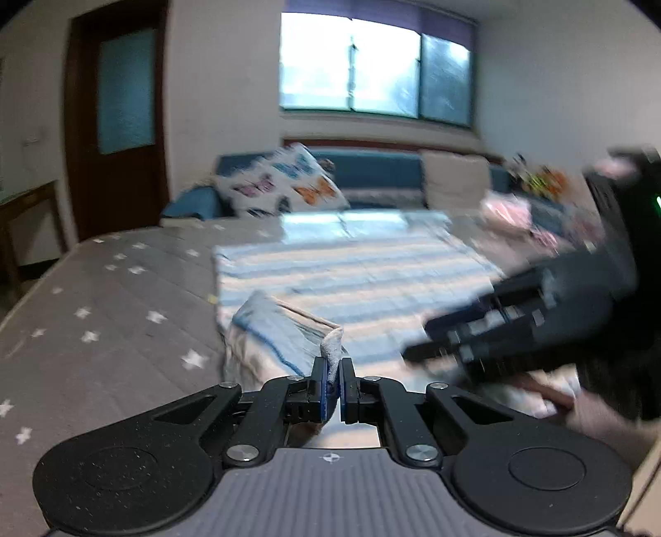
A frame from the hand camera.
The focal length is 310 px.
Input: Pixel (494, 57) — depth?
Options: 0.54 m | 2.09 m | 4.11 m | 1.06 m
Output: 2.09 m
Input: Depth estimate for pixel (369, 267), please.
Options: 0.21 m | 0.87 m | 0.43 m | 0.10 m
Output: 0.43 m
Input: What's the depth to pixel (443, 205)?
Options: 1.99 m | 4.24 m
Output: 1.99 m
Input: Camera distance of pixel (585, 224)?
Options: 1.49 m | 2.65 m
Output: 1.49 m
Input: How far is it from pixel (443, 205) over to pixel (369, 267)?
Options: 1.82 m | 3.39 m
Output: 1.82 m
